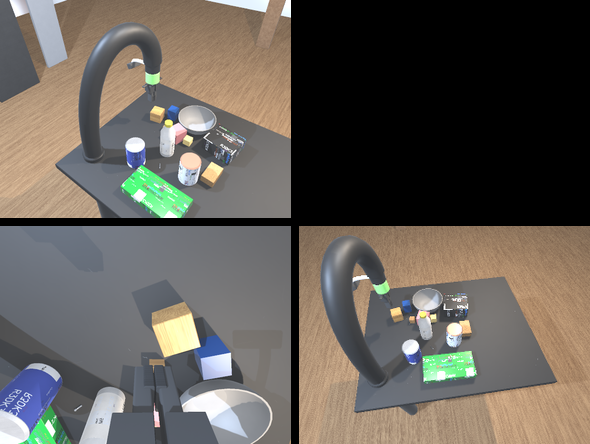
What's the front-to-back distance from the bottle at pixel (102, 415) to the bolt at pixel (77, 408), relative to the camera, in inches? Something like 3.3 inches.
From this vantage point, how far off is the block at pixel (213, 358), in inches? Roughly 9.4 inches from the viewpoint.
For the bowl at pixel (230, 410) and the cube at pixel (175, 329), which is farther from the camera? The farther one is the bowl.
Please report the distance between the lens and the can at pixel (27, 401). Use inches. 9.8 inches or so.
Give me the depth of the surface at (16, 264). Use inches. About 9.5 inches.
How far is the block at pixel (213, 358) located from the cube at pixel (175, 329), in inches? I get 2.8 inches.
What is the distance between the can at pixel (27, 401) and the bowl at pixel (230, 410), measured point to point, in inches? Somewhere around 14.3 inches.
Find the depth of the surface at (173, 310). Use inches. That's 9.5 inches.
